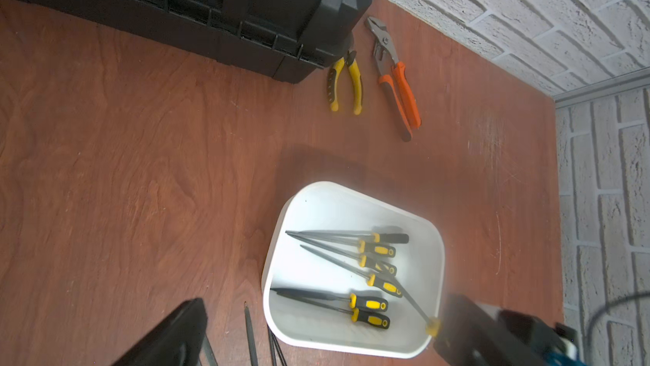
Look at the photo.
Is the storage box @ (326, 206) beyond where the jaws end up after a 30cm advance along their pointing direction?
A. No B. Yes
A. No
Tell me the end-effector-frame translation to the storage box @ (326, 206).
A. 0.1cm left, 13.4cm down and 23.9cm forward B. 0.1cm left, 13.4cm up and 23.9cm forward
A. 0.1cm left, 13.4cm down and 23.9cm forward
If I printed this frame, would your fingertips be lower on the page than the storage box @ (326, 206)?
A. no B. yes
B. yes
